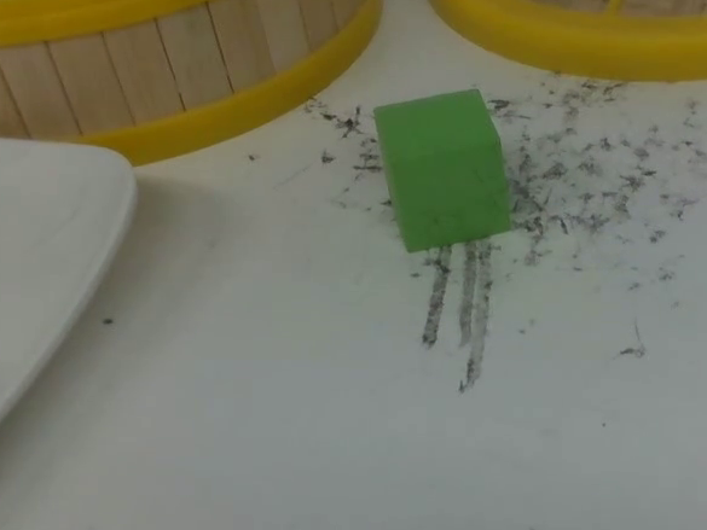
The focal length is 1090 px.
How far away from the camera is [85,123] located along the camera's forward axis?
40.7 cm

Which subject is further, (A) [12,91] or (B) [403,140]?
(A) [12,91]

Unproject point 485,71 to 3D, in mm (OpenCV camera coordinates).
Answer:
(52, -76, 434)

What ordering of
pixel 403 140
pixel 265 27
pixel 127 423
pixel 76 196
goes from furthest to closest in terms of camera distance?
pixel 265 27 → pixel 76 196 → pixel 403 140 → pixel 127 423

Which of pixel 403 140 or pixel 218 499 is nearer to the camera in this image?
pixel 218 499

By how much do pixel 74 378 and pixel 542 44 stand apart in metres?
0.212

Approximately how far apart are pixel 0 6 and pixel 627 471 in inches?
9.96

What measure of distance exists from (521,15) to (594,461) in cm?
21.3

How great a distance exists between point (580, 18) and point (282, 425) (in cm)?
20.6

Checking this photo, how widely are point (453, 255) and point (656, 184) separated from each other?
7.4 cm

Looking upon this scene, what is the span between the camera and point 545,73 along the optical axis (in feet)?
1.393

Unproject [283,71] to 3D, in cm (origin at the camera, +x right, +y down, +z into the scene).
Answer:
(-2.5, -7.2, 42.4)

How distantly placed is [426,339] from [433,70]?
15.6cm

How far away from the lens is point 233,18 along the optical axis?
0.402 m

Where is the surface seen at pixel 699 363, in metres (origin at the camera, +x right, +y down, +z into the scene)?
(0.095, 0.027, 0.292)

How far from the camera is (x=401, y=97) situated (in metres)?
0.429

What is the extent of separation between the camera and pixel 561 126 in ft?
1.297

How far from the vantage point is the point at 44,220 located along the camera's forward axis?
381 mm

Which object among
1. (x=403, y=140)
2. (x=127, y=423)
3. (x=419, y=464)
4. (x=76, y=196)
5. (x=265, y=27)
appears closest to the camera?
(x=419, y=464)

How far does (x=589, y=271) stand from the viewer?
1.082 ft

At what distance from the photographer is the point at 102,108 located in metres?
0.403

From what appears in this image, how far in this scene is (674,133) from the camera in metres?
0.379

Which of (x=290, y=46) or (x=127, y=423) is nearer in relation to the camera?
(x=127, y=423)
